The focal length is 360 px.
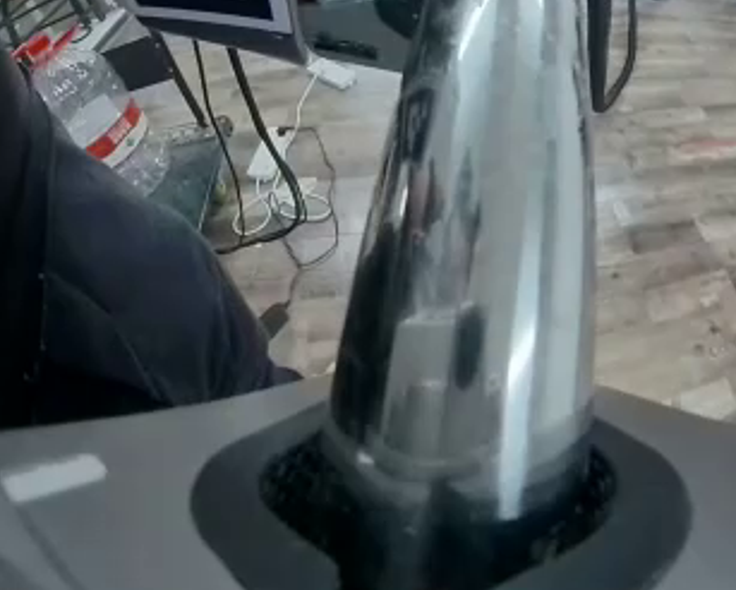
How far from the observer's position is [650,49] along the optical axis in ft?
3.647

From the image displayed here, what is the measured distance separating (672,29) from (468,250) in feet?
7.591

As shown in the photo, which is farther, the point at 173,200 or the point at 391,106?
the point at 391,106

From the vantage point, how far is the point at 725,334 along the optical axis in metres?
0.725

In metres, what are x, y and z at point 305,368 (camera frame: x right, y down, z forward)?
(-0.156, 0.183, 0.949)

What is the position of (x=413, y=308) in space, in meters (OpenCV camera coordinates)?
(0.008, 0.002, 0.064)

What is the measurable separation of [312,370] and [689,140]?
1492 mm

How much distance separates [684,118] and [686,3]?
1311 millimetres

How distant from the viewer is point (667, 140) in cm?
94.6

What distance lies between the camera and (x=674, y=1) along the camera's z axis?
1208 mm

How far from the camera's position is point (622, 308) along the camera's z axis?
0.828 metres

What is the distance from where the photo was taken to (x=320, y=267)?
1.038 m

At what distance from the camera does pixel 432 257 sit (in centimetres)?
6.2

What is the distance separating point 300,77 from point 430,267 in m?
1.628

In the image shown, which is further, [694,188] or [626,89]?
[626,89]

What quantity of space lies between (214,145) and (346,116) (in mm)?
476

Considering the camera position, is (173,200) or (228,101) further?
(228,101)

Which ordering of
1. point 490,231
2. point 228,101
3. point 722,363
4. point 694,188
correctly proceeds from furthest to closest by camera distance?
point 228,101 > point 694,188 > point 722,363 > point 490,231

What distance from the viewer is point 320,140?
47.60 inches

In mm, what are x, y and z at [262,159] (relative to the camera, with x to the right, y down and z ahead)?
(-375, -443, 1190)

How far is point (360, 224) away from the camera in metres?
1.060

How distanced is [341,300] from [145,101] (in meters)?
1.492

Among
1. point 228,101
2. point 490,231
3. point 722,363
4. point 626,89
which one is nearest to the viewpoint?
point 490,231
